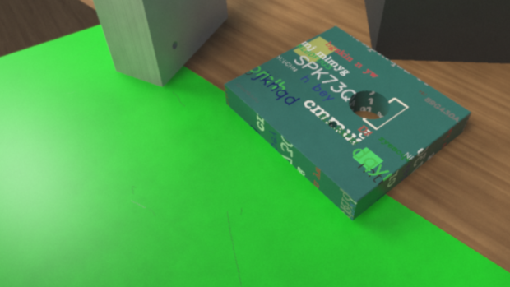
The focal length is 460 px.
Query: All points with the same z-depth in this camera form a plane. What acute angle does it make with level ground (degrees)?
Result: about 41 deg
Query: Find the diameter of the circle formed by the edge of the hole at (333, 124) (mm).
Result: about 5 millimeters
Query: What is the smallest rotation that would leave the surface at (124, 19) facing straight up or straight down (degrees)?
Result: about 90 deg
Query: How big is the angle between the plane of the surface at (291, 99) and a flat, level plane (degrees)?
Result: about 0 deg
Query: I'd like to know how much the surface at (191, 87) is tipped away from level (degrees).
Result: about 0 deg
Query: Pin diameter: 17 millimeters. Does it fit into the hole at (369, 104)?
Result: yes
